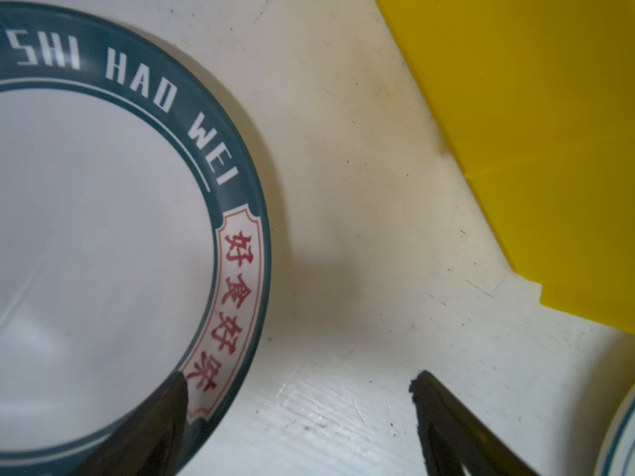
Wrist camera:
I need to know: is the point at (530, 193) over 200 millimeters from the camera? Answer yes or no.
No
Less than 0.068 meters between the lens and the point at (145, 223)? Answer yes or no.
No
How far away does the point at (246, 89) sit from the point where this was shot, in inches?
About 4.7 inches.
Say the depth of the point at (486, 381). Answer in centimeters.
That's 14.3 centimeters.
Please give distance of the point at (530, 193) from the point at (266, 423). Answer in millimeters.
I get 143 millimeters.
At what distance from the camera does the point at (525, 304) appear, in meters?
It's about 0.146 meters away.
